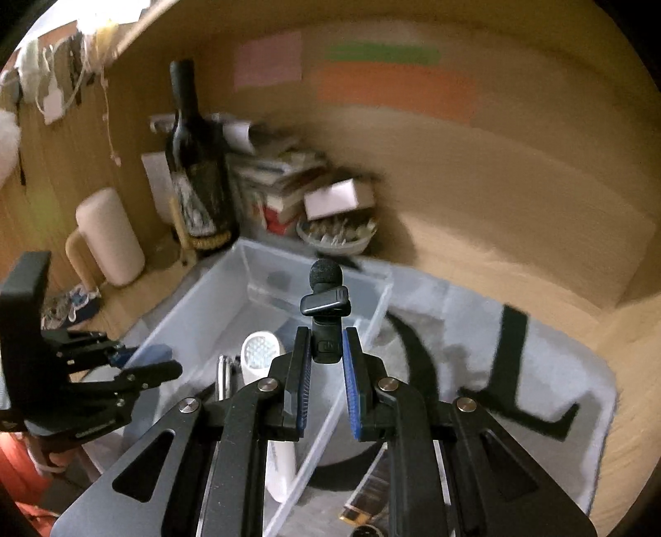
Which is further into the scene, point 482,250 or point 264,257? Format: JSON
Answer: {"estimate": "point 482,250"}
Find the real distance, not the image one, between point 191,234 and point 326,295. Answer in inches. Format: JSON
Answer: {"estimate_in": 10.3}
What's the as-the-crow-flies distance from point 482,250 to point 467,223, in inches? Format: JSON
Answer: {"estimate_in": 1.8}
